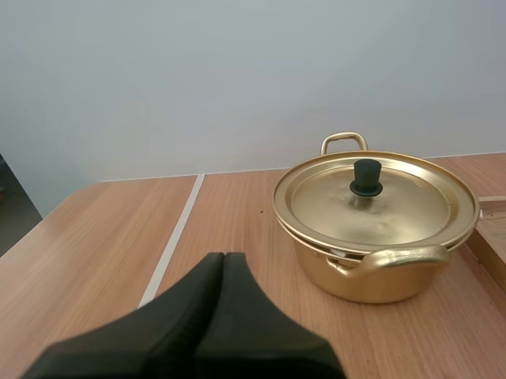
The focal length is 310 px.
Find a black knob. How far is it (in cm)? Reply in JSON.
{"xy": [366, 185], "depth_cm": 26.4}
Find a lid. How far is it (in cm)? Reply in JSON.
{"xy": [330, 200], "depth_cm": 27.0}
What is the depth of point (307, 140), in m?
0.47
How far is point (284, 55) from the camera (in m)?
0.41
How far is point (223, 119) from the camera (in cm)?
46.2
